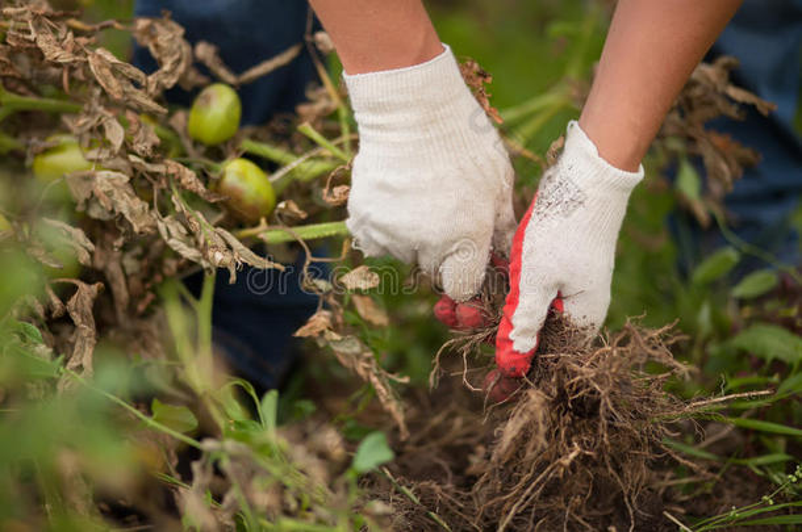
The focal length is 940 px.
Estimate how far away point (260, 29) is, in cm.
83.3
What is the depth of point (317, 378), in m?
0.886
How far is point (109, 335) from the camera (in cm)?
73.8
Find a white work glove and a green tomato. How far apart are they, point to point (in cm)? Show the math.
White work glove: at (429, 175), depth ≈ 67.6 cm
Green tomato: at (246, 191), depth ≈ 72.1 cm
Difference in the image plane ≈ 13.8 cm
Depth difference = 72.1 - 67.6 = 4.5 cm
Straight-line distance = √(difference in the image plane² + depth difference²) = √(13.8² + 4.5²) = 14.5 cm
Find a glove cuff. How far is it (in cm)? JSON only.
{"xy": [408, 87], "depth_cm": 66.2}
